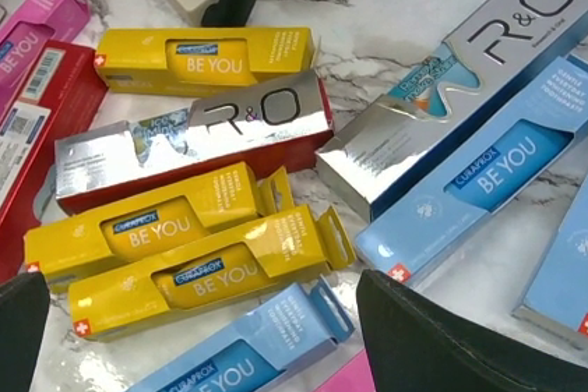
- Which side of the photo is the light blue toothpaste box at (x=573, y=299) not on, right or left? Return JSON.
- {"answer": "left"}
- If the camera swivels sideways, in which direction, right or left, does the red box at (x=9, y=189) get centred before it is lost? Return JSON.
- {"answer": "left"}
